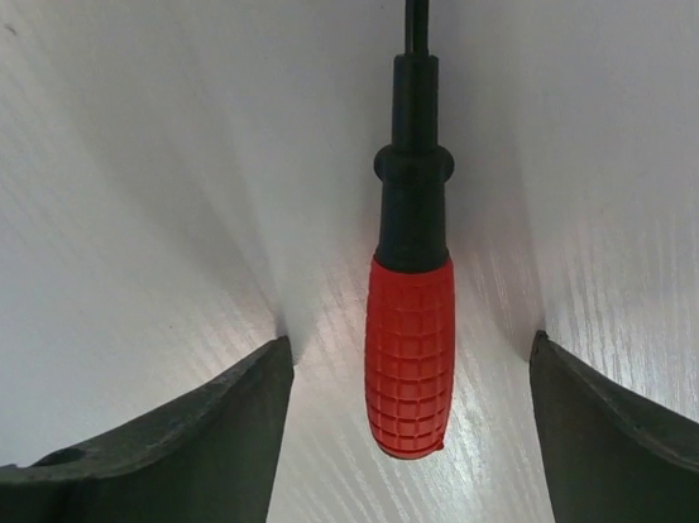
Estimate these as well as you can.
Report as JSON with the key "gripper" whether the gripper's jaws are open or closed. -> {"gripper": "open"}
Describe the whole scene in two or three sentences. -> A slim tool with a textured red grip and a black upper section lies on a pale, slightly shiny surface. Its far end runs out of view at the top of the photo. Two dark gripper fingers reach in from the lower left and lower right, one on each side of the tool.
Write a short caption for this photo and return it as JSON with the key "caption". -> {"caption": "A red and black hand tool on a pale surface between two dark gripper fingers"}
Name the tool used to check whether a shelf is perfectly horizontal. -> A spirit level
